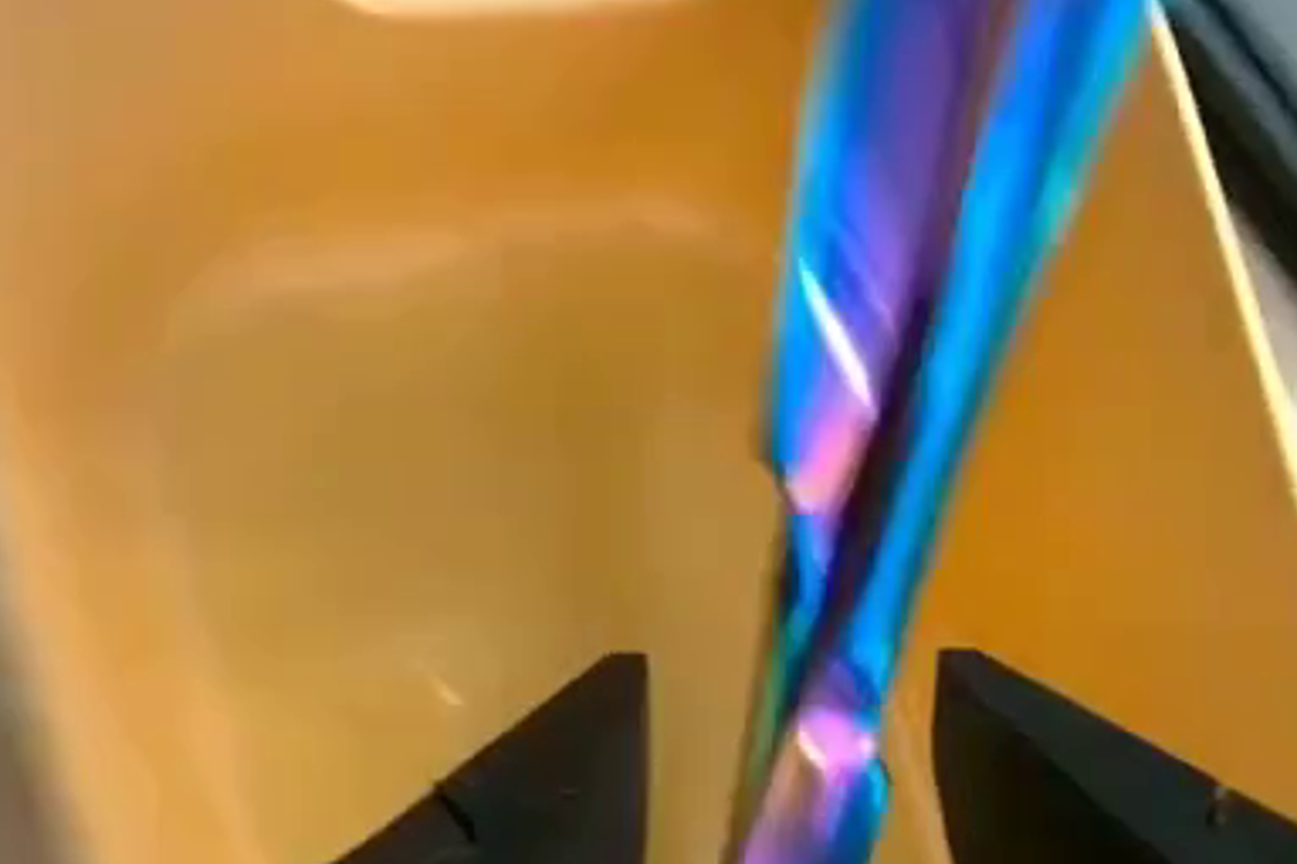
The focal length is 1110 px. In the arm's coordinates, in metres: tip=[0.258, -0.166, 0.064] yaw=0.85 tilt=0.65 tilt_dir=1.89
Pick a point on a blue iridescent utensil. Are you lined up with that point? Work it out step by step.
Blue iridescent utensil: pixel (909, 360)
Going straight down, the gripper lands at: (818, 716)
Offset right in the image ≈ 0.001 m
Offset up in the image ≈ 0.032 m
Image right, in the arm's axes = (cos(yaw), sin(yaw)) = (cos(0.85), sin(0.85)) = (0.660, 0.751)
Image up, in the arm's axes = (-sin(yaw), cos(yaw)) = (-0.751, 0.660)
Move = offset right × image right + offset up × image up = 0.001 × (0.660, 0.751) + 0.032 × (-0.751, 0.660) = (-0.023, 0.022) m
Goal = tip + move = (0.258, -0.166) + (-0.023, 0.022) = (0.235, -0.144) m
Distance to move = √((-0.023)² + 0.022²) = 0.032 m
Lined up (within 0.02 m)? 0.032 ≥ 0.02, so no
